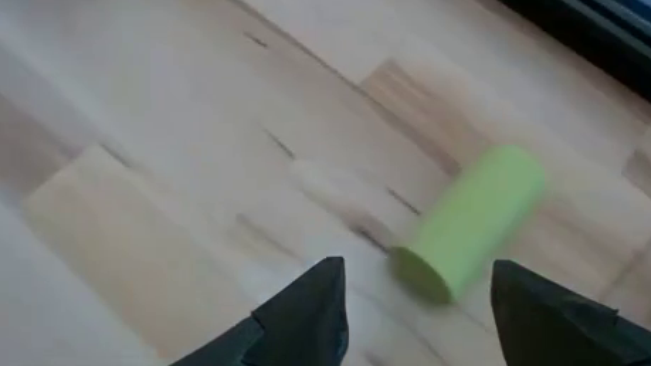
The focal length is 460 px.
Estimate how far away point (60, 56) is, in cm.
19.7
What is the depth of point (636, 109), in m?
0.221
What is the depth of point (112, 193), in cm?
17.6
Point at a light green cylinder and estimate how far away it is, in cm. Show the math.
Position in the image: (477, 214)
Endpoints: (413, 288), (531, 156)
Size in the image = sqrt((531 - 413)^2 + (288 - 156)^2) = 177 px
True size ≈ 7.2 cm
Depth = focal length * true size / size in the image = 460 * 7.2 / 177 = 18.7 cm
